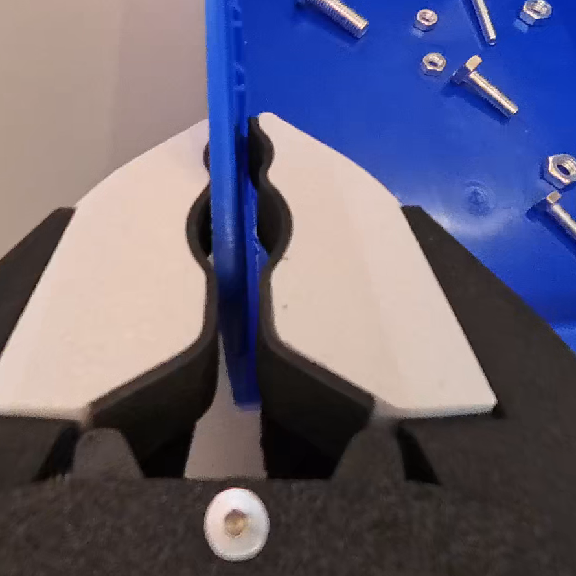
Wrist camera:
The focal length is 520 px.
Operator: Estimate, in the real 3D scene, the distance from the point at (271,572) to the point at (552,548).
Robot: 26 mm
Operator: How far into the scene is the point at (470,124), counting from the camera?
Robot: 223 mm
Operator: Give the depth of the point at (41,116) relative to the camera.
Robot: 206 mm
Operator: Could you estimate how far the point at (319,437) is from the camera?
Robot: 79 mm
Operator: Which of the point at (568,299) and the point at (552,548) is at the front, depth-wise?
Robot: The point at (552,548)
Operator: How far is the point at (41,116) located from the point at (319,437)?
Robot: 192 mm
